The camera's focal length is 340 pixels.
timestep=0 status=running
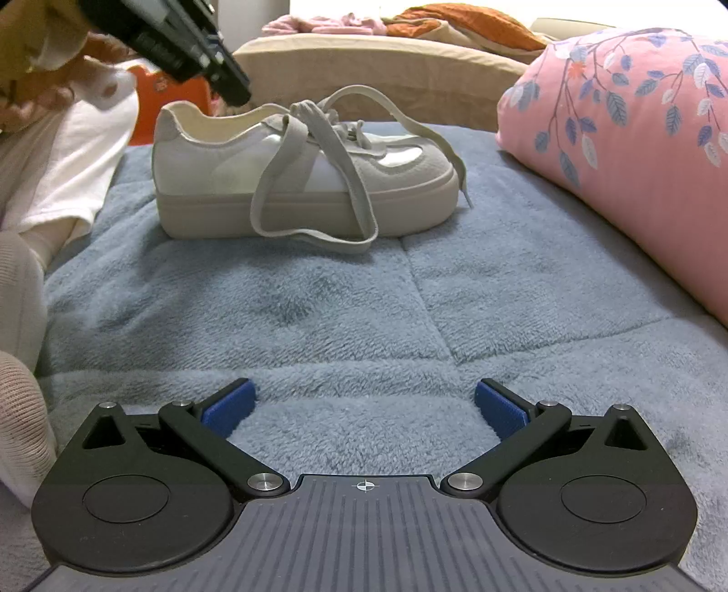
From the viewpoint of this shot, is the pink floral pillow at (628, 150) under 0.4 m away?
Yep
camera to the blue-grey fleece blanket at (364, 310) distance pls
0.187 m
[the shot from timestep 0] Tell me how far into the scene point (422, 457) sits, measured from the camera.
0.124 m
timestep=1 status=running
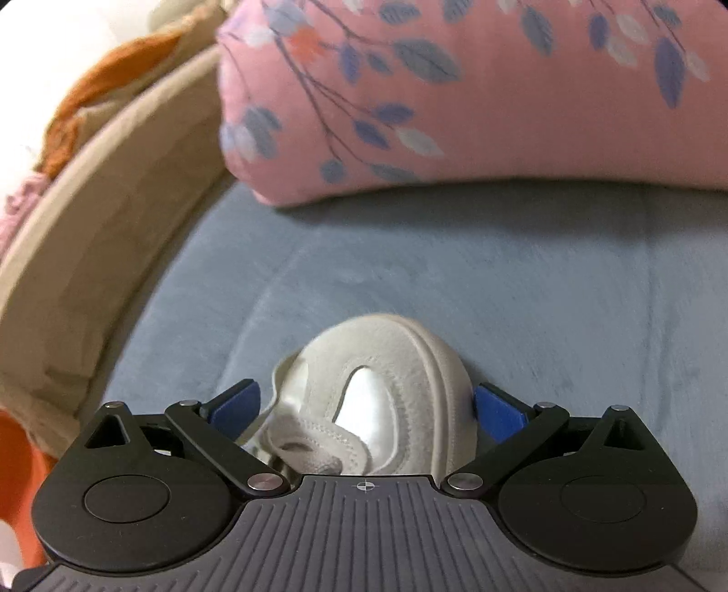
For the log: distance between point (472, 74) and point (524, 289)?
0.136 m
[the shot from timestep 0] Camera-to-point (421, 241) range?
0.241 m
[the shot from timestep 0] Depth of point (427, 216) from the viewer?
0.245 m
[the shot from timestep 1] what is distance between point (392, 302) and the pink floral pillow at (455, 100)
0.138 m
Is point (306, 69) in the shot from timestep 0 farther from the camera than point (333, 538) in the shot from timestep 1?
Yep
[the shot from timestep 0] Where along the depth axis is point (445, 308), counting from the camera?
0.192 m
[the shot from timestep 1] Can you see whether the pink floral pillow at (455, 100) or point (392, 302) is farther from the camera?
Point (392, 302)
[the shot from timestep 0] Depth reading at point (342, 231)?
0.235 m
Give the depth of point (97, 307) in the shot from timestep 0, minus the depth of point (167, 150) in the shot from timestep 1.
-0.414 m
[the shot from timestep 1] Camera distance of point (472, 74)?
0.148 m
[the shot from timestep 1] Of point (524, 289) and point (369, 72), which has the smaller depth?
Point (369, 72)
